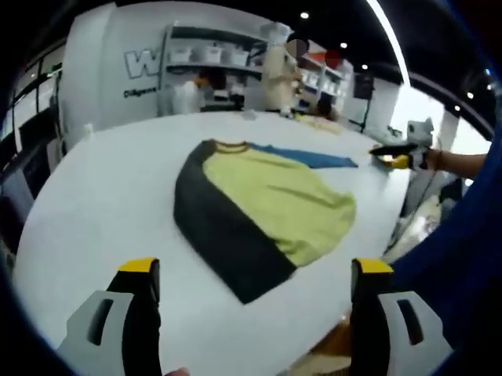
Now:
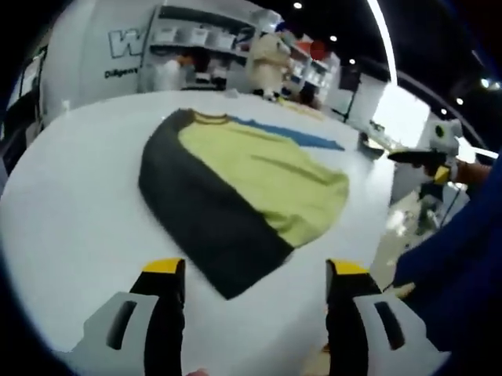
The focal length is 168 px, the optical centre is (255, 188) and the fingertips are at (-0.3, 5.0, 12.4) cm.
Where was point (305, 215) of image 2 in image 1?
[310, 240]
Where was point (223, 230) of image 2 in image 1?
[242, 253]
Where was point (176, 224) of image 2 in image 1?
[209, 252]
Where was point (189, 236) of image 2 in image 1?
[217, 259]
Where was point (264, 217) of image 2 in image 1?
[275, 242]
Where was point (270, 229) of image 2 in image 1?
[278, 252]
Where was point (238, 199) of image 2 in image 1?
[253, 227]
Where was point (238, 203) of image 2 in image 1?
[253, 230]
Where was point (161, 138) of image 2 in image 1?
[189, 173]
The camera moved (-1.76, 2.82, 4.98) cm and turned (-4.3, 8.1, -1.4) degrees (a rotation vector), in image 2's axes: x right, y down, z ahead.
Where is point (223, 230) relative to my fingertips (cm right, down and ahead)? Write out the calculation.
Same point in image 1: (242, 253)
Lens distortion: small
Corrected for the turn = (242, 253) rotated by (4.3, -8.1, 1.4) degrees = (217, 239)
Shift in y = 239 - 230 = 9 px, too small to triangulate
Estimated depth ≈ 16.9 cm
Right of the camera ≈ -3.3 cm
Down from the camera ≈ 4.4 cm
From the fingertips = (right, down, depth) - fingertips = (-3.3, 4.4, 16.9) - (-0.3, 5.0, 12.4) = (-3.0, -0.6, 4.5) cm
Is that point where the fingertips would close? no
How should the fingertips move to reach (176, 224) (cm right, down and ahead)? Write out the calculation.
Same point in image 1: (209, 252)
Lens distortion: too large to triangulate
Estimated depth ≈ 15.8 cm
Right of the camera ≈ -8.2 cm
Down from the camera ≈ 3.7 cm
From the fingertips = (right, down, depth) - fingertips = (-8.2, 3.7, 15.8) - (-0.3, 5.0, 12.4) = (-7.9, -1.3, 3.4) cm
Is that point where the fingertips would close? no
